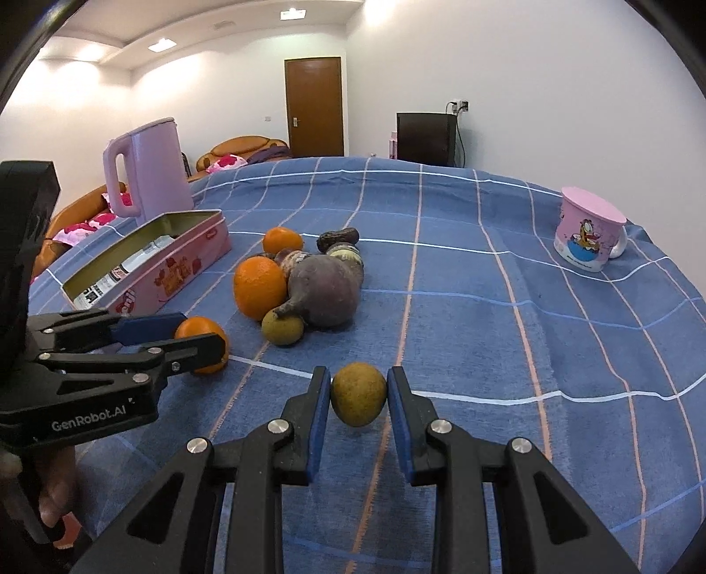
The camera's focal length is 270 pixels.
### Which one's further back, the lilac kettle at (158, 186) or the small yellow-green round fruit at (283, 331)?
The lilac kettle

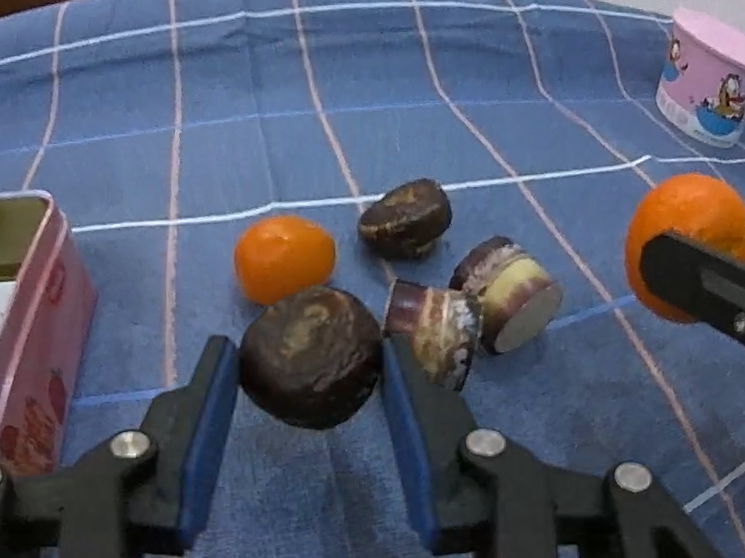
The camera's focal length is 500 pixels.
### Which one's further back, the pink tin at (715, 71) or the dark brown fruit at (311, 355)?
The pink tin

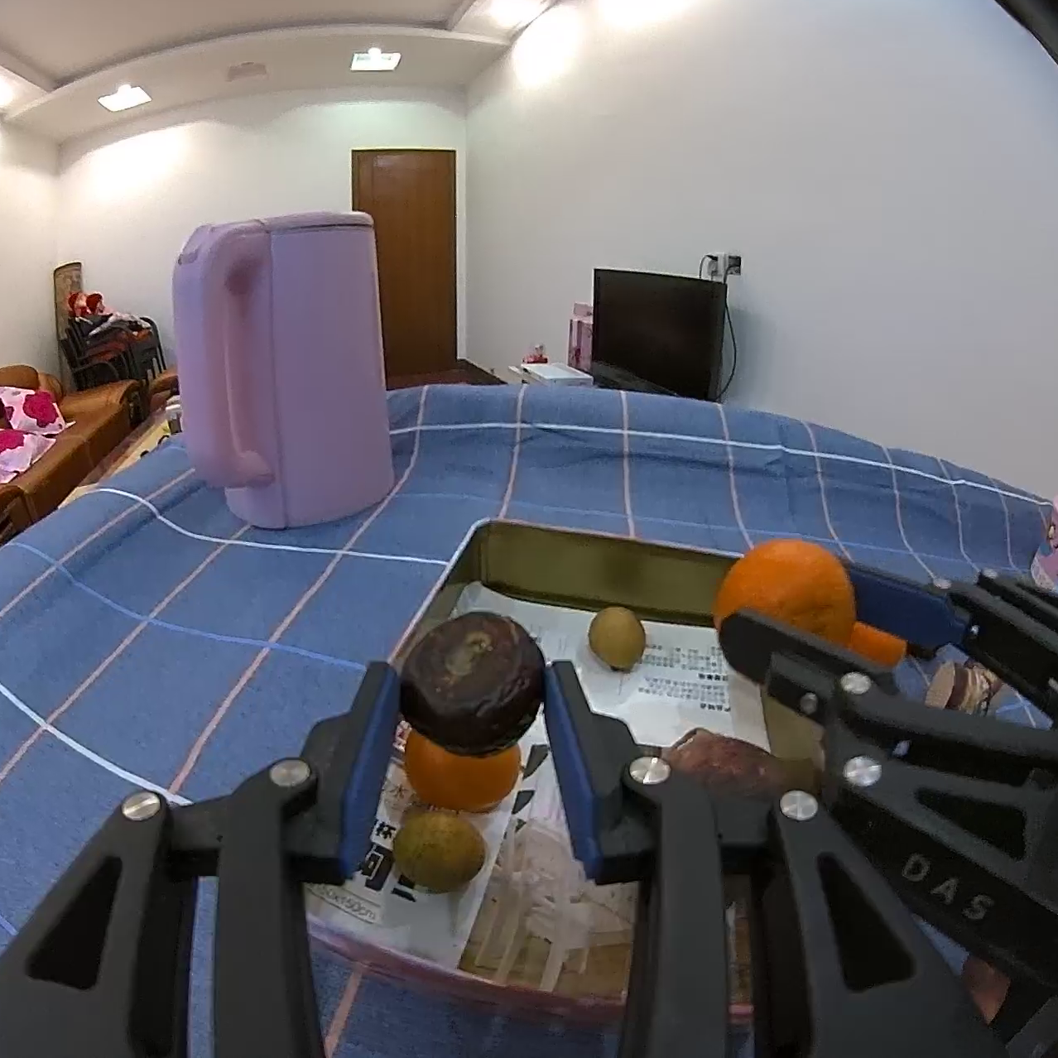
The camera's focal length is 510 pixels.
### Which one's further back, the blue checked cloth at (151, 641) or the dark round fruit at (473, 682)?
The blue checked cloth

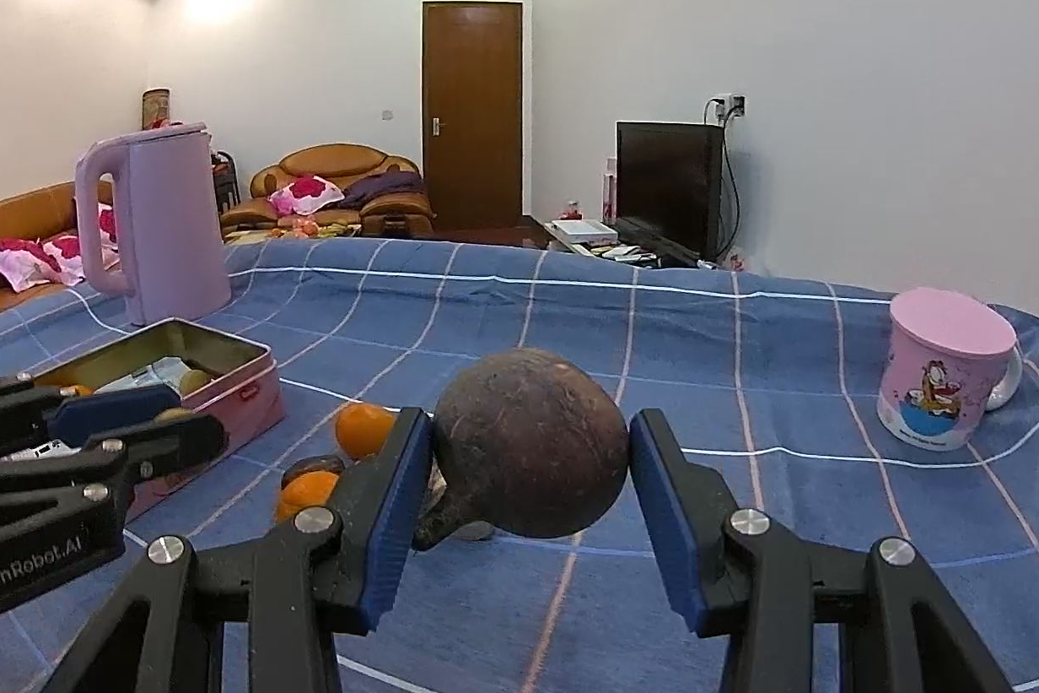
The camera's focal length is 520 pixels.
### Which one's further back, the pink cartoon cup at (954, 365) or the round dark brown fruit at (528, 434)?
The pink cartoon cup

